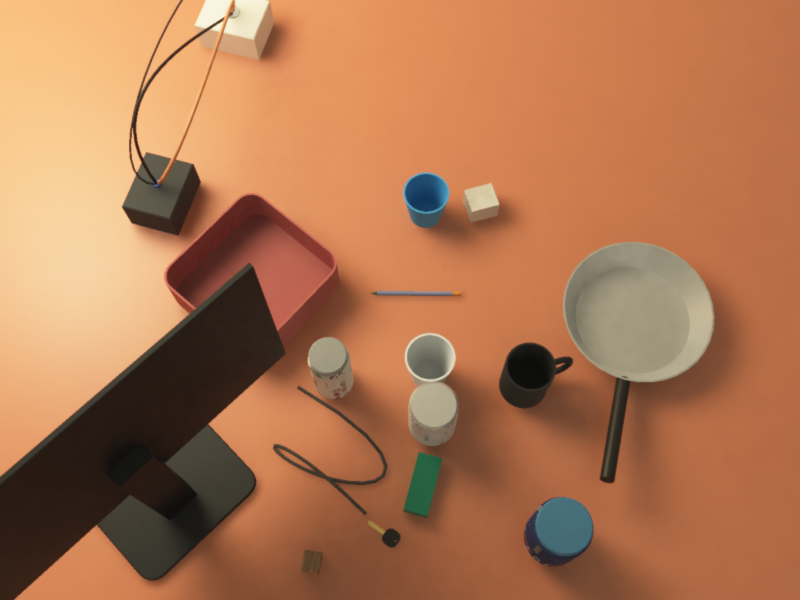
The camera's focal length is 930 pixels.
Query: 1 metre — is the cup at (x=429, y=358) closer than that to the camera? Answer yes or no.
Result: No
Query: Estimate the distance from the camera to the jar at (x=558, y=531). No need to be exact.
Result: Roughly 1.3 metres.
Query: What distance is point (x=261, y=519) from the camera at? No need to be exact.
Result: Roughly 1.4 metres from the viewpoint.
Query: Does point (x=547, y=536) lie farther from the camera than the bin at (x=272, y=258)? Answer yes or no.
Result: No
Query: Can you tell how far point (x=260, y=213) is from the camera? No need to be exact.
Result: 1.6 metres, roughly.
Query: how far apart the jar at (x=558, y=531) and the bin at (x=272, y=258)
No need to be exact.
Result: 0.6 metres
